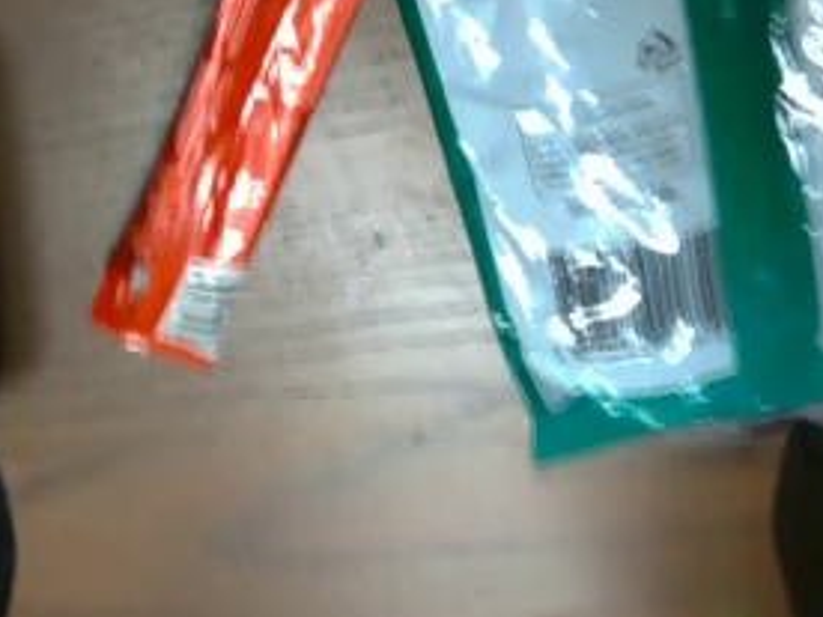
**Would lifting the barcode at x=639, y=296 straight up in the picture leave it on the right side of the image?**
yes

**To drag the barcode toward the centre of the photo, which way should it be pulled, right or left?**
left

